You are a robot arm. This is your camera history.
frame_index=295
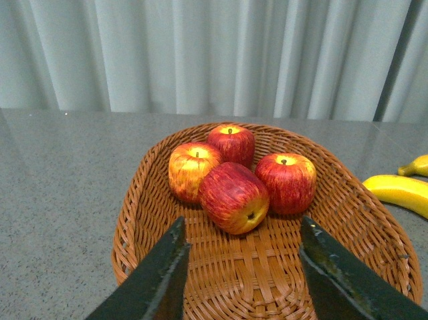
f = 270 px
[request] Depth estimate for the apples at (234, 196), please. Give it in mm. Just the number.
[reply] 255
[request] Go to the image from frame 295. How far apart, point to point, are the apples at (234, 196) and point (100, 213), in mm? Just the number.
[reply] 183
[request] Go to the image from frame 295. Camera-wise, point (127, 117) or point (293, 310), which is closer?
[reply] point (293, 310)
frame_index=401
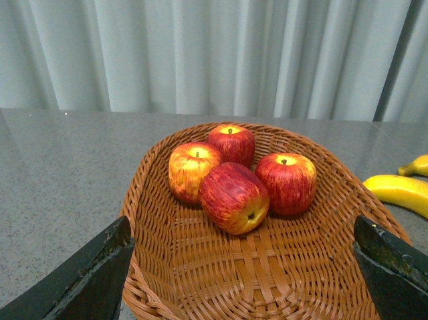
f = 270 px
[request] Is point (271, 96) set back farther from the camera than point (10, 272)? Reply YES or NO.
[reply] YES
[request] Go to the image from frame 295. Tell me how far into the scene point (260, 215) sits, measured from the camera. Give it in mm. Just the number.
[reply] 273
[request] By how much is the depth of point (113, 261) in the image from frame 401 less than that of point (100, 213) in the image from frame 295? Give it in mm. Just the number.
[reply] 251
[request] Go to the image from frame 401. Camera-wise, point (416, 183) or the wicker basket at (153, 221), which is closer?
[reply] wicker basket at (153, 221)
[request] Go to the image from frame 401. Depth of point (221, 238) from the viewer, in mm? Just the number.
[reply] 285
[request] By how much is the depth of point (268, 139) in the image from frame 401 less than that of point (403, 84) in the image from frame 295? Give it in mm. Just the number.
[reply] 195
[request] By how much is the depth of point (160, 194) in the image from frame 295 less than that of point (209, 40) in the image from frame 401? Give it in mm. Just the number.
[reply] 290
